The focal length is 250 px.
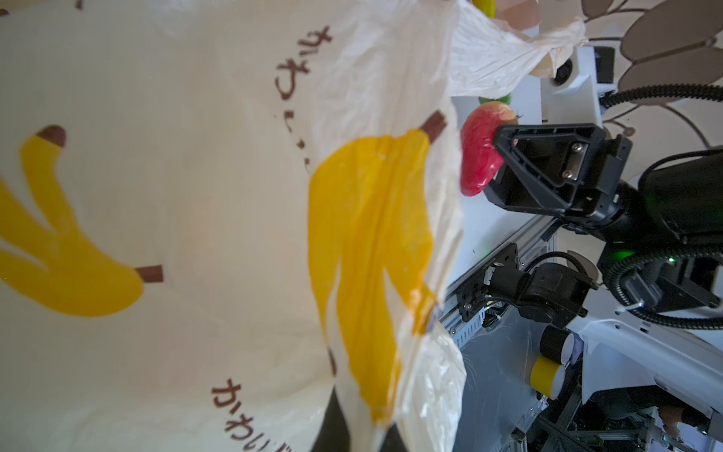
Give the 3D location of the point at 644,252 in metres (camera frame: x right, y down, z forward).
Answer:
(0.269, 0.024, 0.238)

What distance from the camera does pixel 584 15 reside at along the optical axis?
496 millimetres

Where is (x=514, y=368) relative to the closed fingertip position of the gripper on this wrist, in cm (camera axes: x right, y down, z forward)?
(38.0, 27.9, 52.7)

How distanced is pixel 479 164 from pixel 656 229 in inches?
6.81

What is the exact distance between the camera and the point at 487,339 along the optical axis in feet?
1.747

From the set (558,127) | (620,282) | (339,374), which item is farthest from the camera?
(620,282)

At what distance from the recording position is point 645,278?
24.3 centimetres

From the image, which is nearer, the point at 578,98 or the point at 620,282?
the point at 578,98

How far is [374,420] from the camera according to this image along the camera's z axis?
63 millimetres

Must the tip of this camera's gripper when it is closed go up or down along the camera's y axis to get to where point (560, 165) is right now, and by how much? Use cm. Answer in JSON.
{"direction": "up", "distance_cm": 9.6}

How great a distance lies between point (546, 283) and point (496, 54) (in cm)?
34.7

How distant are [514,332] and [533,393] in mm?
251

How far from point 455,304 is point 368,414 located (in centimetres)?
43.7

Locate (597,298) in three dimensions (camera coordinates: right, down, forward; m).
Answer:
(0.328, 0.094, 0.349)

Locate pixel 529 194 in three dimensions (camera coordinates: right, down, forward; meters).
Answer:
(0.162, -0.028, 0.243)

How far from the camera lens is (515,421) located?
26.00 inches

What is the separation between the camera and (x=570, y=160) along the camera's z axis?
197 millimetres

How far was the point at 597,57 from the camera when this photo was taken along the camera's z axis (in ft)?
0.702

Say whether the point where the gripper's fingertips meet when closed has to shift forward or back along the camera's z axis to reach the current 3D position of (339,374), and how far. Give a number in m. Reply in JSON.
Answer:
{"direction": "back", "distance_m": 0.018}

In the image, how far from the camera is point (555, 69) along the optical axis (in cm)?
21.3

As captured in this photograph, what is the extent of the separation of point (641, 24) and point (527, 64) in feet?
1.628

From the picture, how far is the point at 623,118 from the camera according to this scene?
504 millimetres

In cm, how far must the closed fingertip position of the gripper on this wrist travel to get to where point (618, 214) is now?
26.7

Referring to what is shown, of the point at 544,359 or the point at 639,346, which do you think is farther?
the point at 544,359

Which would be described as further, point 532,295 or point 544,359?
point 544,359

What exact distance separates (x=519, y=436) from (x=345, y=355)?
86.9cm

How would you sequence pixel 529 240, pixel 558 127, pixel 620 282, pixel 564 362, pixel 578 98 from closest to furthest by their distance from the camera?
pixel 558 127, pixel 578 98, pixel 620 282, pixel 529 240, pixel 564 362
